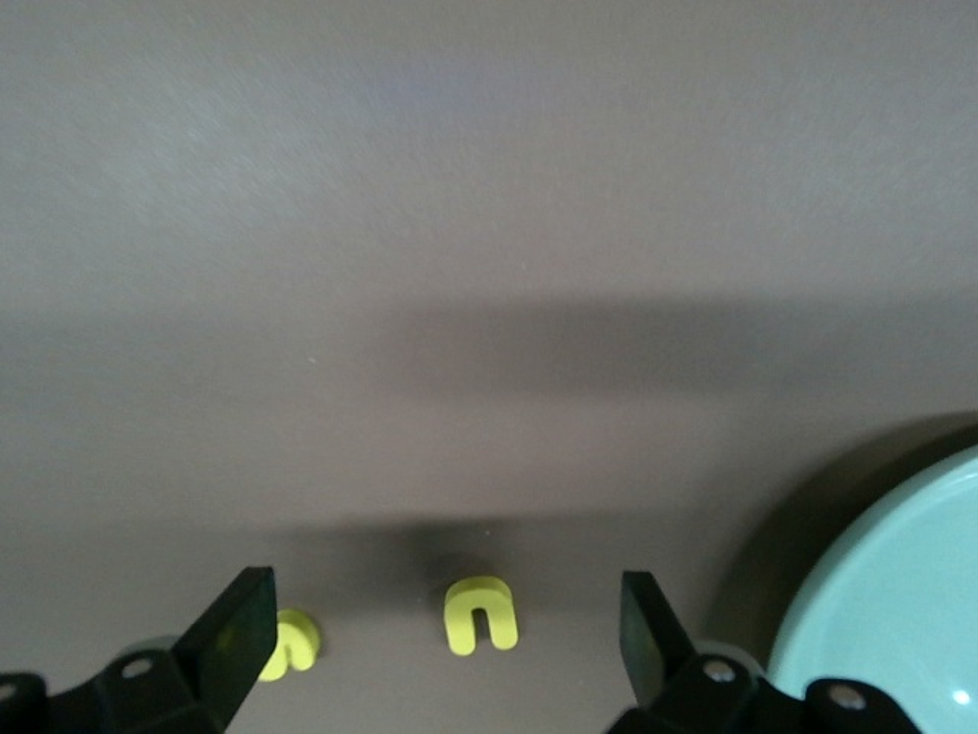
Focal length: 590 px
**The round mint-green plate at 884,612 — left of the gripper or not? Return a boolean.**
false

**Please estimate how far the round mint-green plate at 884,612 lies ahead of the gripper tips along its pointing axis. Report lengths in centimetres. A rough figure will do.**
3

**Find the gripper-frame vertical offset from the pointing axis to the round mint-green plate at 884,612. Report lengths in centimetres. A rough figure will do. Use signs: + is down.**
3

